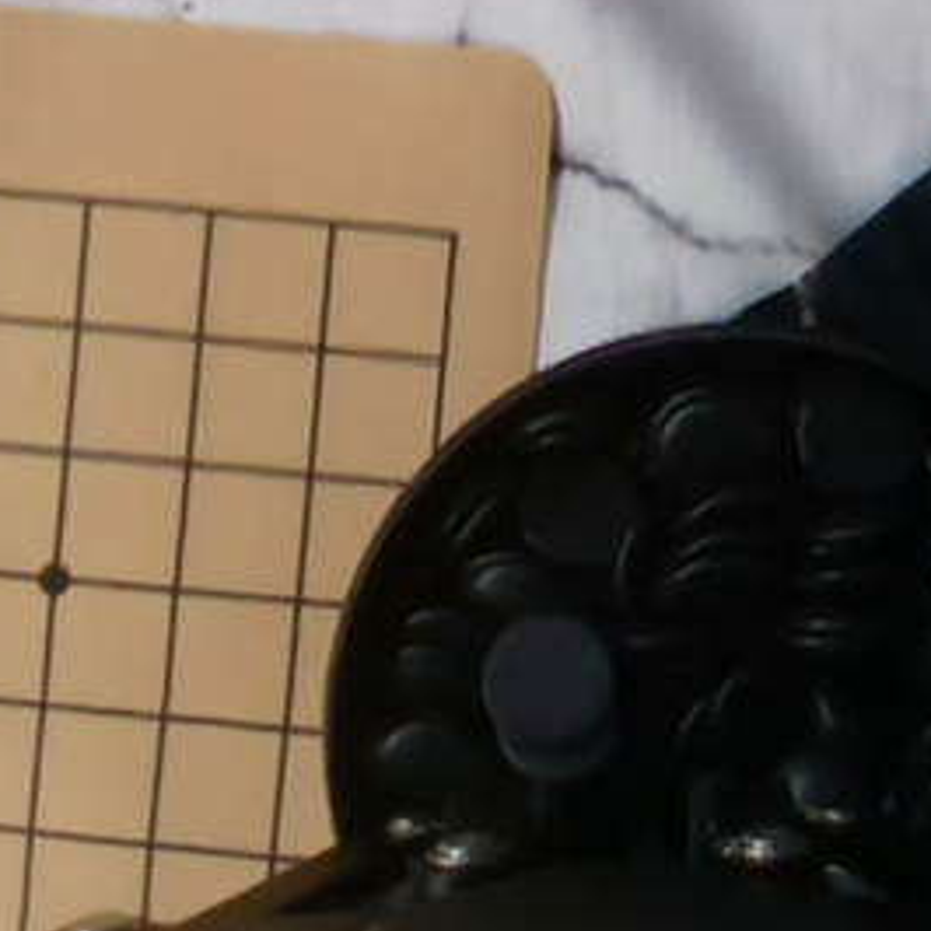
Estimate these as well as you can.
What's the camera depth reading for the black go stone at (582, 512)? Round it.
around 10 in
